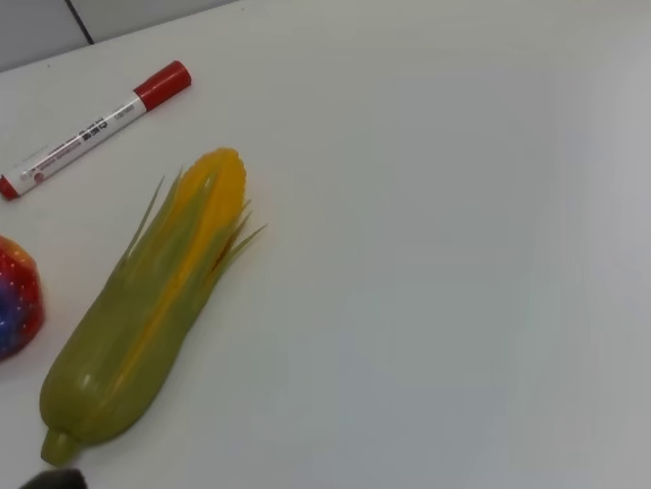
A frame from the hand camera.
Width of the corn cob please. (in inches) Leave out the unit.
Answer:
2.0
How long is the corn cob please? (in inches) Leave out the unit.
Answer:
8.0
